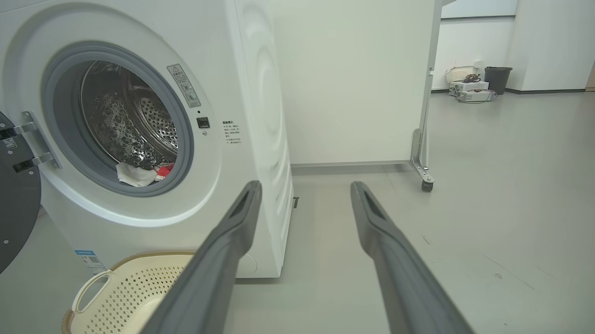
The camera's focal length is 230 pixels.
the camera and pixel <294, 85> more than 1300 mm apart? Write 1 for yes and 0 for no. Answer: 0
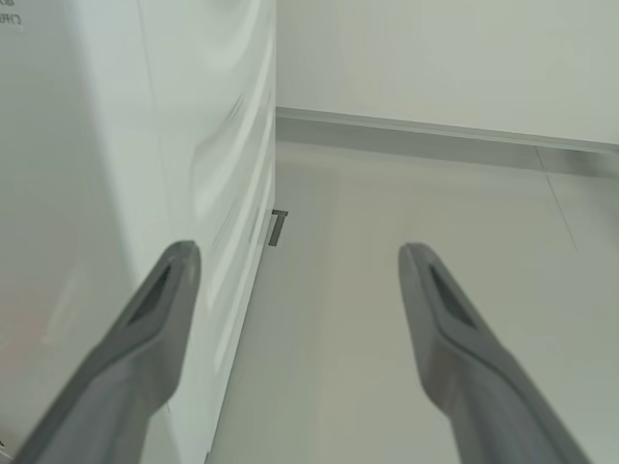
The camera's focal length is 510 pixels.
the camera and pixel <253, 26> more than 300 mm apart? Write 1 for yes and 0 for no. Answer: 1
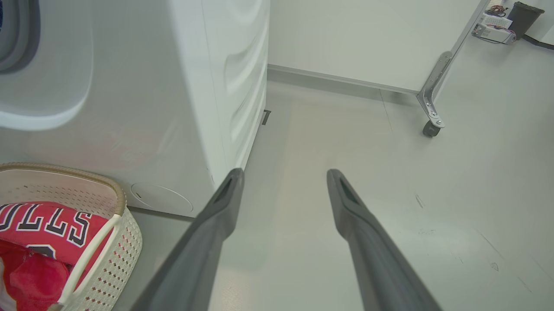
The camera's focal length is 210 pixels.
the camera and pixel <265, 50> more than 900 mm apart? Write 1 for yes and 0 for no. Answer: 0
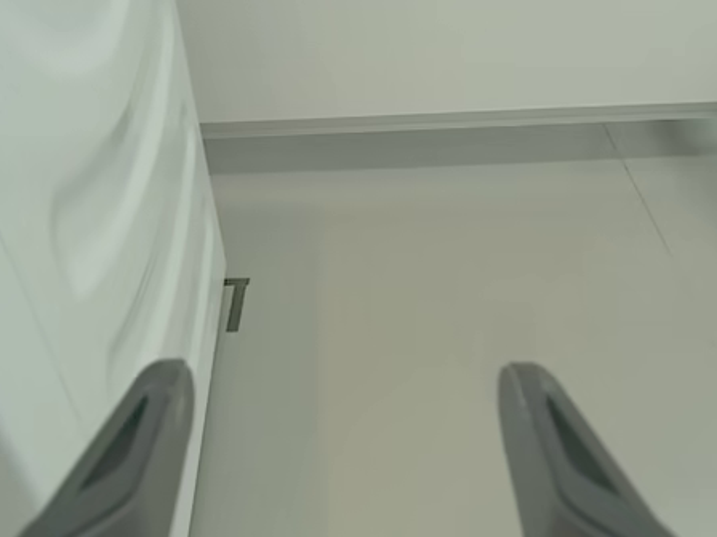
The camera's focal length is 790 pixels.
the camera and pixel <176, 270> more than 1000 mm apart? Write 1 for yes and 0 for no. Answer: 0
